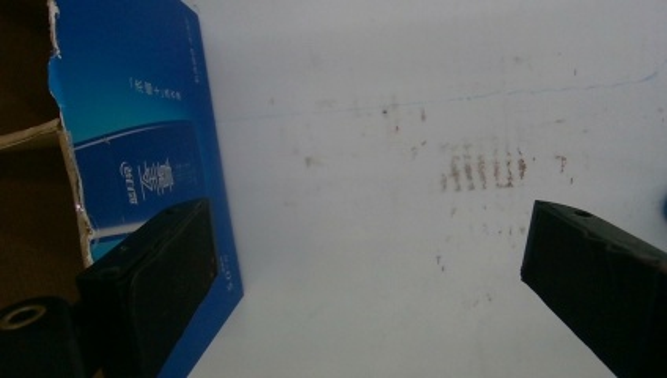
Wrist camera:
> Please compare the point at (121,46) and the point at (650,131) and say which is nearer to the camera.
The point at (121,46)
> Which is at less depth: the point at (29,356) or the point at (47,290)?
The point at (29,356)
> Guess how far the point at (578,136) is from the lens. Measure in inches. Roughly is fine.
11 inches
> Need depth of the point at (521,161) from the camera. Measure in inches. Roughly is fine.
11 inches
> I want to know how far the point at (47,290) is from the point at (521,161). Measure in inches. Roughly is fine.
14 inches
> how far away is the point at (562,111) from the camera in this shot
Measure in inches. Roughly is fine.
11 inches
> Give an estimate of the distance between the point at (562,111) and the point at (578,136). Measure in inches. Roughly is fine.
1 inch
